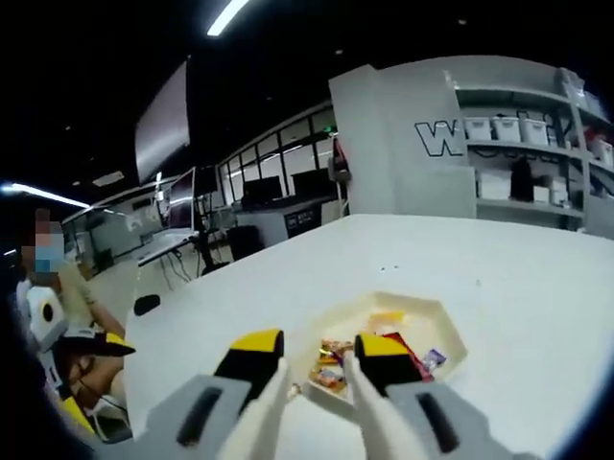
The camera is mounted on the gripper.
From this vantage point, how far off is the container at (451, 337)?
I'd say 0.19 m.

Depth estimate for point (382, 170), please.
That's 2.28 m.

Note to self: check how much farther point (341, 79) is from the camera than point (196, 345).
Around 1.82 m, I think.

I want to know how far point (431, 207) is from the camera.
0.92 m, roughly.

